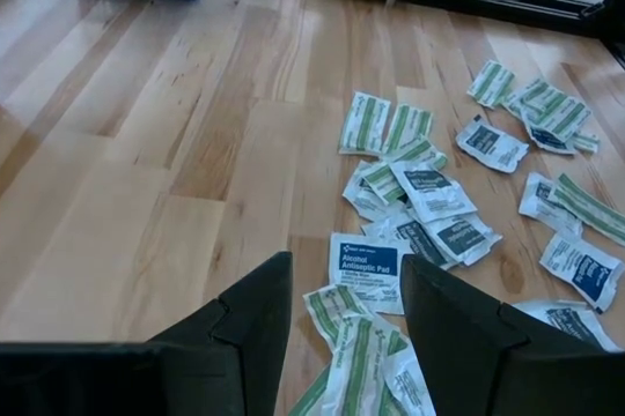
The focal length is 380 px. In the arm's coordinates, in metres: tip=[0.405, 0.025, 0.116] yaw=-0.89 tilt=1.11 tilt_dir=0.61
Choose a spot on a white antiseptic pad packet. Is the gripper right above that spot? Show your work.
White antiseptic pad packet: at (574, 260)
Where the gripper would land: (307, 395)
Gap right in the image ~ 0.189 m
Gap up in the image ~ 0.097 m
Image right, in the arm's axes = (cos(yaw), sin(yaw)) = (cos(-0.89), sin(-0.89)) = (0.629, -0.777)
Image up, in the arm's axes = (-sin(yaw), cos(yaw)) = (0.777, 0.629)
Move = gap right * image right + gap up * image up = 0.189 * (0.629, -0.777) + 0.097 * (0.777, 0.629) = (0.194, -0.086) m
Target = tip + move = (0.405, 0.025) + (0.194, -0.086) = (0.599, -0.061) m
Length of the move = sqrt(0.194**2 + (-0.086)**2) = 0.212 m
Lined up (within 0.02 m)? 0.212 >= 0.02, so no
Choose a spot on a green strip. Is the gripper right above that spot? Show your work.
Green strip: at (358, 371)
Where the gripper would land: (307, 395)
Gap right in the image ~ 0.024 m
Gap up in the image ~ 0.011 m
Image right, in the arm's axes = (cos(yaw), sin(yaw)) = (cos(-0.89), sin(-0.89)) = (0.629, -0.777)
Image up, in the arm's axes = (-sin(yaw), cos(yaw)) = (0.777, 0.629)
Move = gap right * image right + gap up * image up = 0.024 * (0.629, -0.777) + 0.011 * (0.777, 0.629) = (0.024, -0.012) m
Target = tip + move = (0.405, 0.025) + (0.024, -0.012) = (0.429, 0.013) m
Length of the move = sqrt(0.024**2 + (-0.012)**2) = 0.027 m
Lined up (within 0.02 m)? 0.027 >= 0.02, so no
